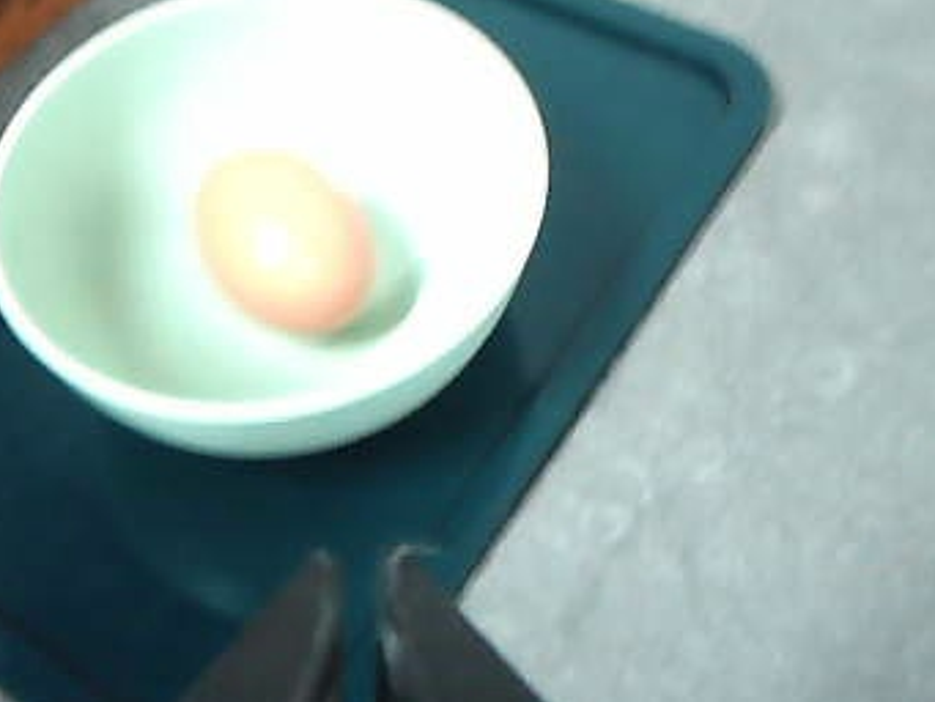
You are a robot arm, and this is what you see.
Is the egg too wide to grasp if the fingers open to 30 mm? yep
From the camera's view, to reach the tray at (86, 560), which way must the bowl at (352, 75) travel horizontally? left
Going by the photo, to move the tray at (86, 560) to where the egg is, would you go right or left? right
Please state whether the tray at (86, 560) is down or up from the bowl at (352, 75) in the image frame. down
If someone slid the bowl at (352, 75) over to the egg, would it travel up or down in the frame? down
